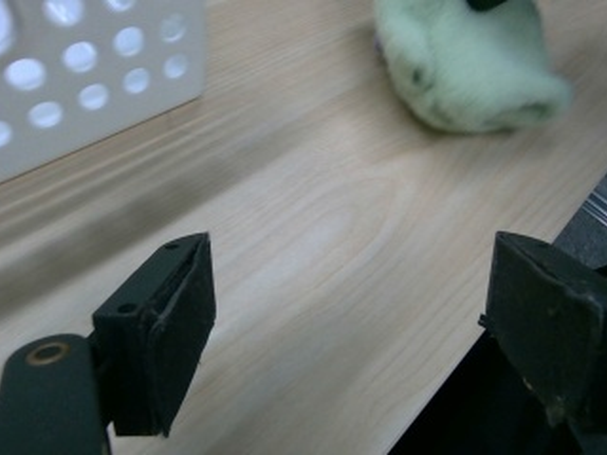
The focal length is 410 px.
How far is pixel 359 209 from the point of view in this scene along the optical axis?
0.516 feet

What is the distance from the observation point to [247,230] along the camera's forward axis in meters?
0.14

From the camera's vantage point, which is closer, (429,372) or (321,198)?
(429,372)

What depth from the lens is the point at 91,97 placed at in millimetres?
133

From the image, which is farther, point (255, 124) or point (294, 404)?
point (255, 124)

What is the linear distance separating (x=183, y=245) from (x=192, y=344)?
0.80 inches

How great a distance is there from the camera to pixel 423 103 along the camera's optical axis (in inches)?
6.80

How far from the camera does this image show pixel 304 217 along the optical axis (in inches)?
5.95

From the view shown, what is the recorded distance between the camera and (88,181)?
0.468 feet

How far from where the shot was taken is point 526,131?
0.659 ft

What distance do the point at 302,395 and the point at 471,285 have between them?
0.243 ft

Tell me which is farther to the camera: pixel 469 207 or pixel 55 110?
pixel 469 207

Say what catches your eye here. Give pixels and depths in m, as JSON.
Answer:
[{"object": "cloth", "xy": [469, 65], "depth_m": 0.163}]

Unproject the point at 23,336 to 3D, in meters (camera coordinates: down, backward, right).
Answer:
(0.030, -0.115, -0.076)

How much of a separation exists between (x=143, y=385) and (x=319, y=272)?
8.2 cm

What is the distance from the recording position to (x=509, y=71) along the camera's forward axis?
0.534 feet

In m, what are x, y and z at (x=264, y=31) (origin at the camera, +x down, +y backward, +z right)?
(-0.096, -0.201, -0.019)

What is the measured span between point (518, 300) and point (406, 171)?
0.10 m
